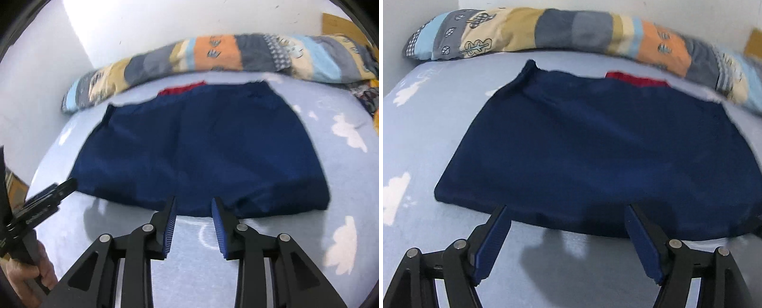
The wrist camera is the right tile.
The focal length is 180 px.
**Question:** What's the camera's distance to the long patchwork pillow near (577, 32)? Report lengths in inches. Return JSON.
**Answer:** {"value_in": 16.8}

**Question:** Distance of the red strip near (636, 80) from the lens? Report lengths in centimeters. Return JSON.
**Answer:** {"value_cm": 36.4}

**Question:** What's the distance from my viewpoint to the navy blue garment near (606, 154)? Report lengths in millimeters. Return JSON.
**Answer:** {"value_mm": 231}

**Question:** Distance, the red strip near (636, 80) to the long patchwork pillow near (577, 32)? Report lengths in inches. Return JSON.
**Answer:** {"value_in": 8.8}

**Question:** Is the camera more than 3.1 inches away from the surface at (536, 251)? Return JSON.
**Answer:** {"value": true}

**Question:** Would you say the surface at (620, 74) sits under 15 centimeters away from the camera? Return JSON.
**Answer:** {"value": false}

